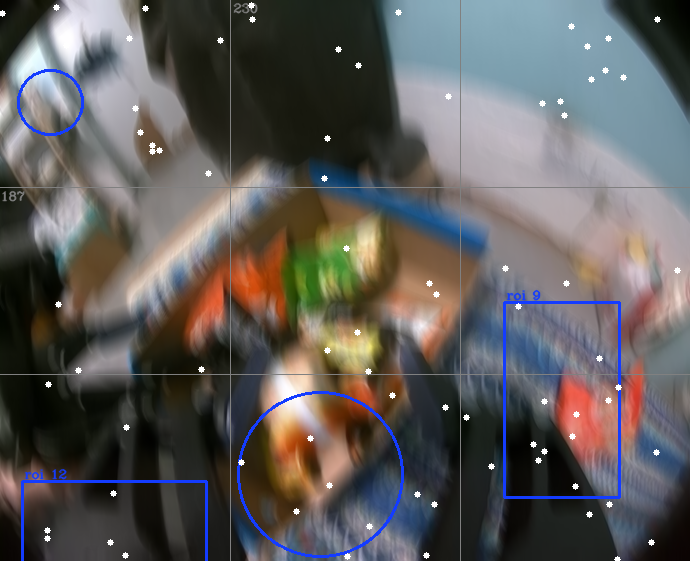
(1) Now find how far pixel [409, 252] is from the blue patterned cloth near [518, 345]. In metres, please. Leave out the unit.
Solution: 0.163
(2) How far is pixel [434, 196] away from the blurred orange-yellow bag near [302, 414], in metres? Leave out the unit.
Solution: 0.905
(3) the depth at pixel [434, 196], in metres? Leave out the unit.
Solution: 0.877
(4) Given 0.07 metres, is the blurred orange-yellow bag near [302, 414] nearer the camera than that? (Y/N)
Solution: N.
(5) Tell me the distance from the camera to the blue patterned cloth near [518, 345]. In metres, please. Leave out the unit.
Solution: 0.224
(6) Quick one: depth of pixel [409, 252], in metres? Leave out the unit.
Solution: 0.294
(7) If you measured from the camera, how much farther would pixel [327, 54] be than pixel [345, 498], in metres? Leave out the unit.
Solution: 0.288
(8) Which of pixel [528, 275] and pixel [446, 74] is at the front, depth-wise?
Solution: pixel [446, 74]
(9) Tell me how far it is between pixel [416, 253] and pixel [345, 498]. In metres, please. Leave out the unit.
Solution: 0.270
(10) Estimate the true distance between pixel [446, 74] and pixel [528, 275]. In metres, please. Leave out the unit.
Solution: 0.639
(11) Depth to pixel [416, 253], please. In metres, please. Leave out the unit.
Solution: 0.284
